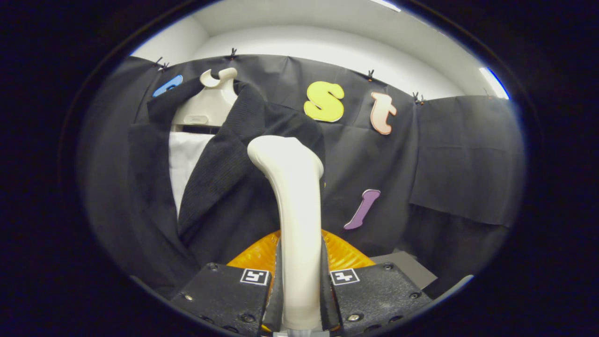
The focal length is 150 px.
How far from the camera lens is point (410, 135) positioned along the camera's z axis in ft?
2.411

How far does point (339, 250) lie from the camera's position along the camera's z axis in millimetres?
99

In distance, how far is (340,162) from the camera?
0.669 m

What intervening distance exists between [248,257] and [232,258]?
0.480 feet

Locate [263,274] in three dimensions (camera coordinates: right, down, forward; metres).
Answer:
(-0.021, 0.061, 0.063)

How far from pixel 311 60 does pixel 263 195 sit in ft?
2.748

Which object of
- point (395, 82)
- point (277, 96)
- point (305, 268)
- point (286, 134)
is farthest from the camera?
point (395, 82)

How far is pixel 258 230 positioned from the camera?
195 millimetres

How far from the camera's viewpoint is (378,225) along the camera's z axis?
81.7 centimetres

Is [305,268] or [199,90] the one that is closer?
[305,268]

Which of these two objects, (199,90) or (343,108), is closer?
(199,90)

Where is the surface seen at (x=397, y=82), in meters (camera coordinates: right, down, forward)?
(0.614, -0.691, 0.677)

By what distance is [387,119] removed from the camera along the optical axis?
68.7 centimetres

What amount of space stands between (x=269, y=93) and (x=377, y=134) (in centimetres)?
57.3

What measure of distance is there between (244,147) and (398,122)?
0.874m

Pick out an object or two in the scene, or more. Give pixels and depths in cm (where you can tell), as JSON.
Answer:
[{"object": "dark jacket", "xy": [220, 196], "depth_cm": 17.2}, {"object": "pale hanger", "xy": [210, 100]}, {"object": "garment steamer", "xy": [295, 206], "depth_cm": 11.4}]

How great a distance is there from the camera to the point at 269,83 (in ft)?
1.925

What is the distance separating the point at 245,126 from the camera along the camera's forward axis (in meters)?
0.185
